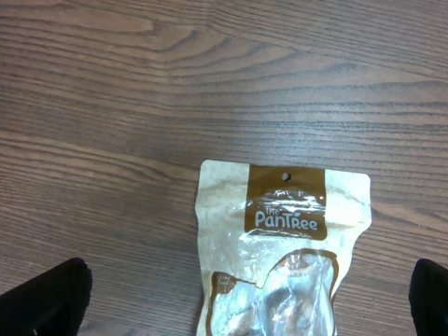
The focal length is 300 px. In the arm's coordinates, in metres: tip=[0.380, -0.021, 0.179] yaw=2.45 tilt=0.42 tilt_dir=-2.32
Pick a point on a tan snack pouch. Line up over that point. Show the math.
Tan snack pouch: pixel (286, 215)
Going straight down, the gripper lands at: (240, 202)
Error right in the picture ~ 0.039 m
Error up in the picture ~ -0.011 m
Picture right, in the arm's axes = (cos(yaw), sin(yaw)) = (cos(2.45), sin(2.45)) = (-0.770, 0.638)
Picture up, in the arm's axes = (-sin(yaw), cos(yaw)) = (-0.638, -0.770)
Move = error right * picture right + error up * picture up = 0.039 * (-0.770, 0.638) + (-0.011) * (-0.638, -0.770) = (-0.023, 0.033) m
Target = tip + move = (0.380, -0.021) + (-0.023, 0.033) = (0.357, 0.012) m
Distance to move = sqrt((-0.023)**2 + 0.033**2) = 0.040 m
Lined up before the move (within 0.02 m)? 0.040 >= 0.02, so no
